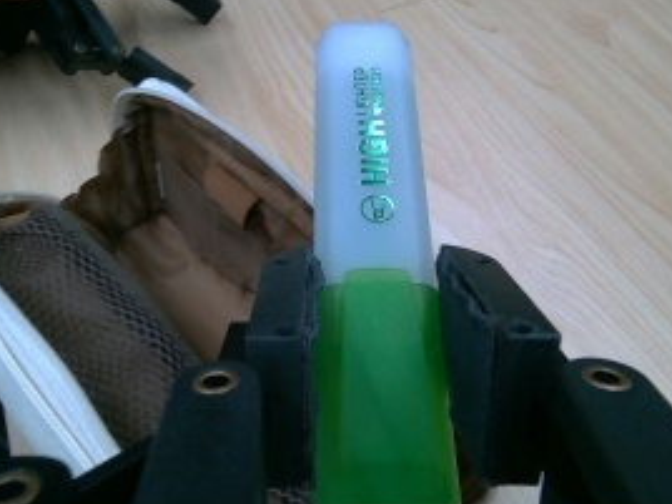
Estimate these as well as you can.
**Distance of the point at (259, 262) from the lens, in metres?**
around 0.237 metres

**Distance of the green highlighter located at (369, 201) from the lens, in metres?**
around 0.100 metres

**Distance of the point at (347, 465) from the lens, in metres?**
around 0.079 metres

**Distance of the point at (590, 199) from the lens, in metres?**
around 0.309 metres

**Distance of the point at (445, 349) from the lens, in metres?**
around 0.088 metres

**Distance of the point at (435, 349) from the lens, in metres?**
around 0.087 metres

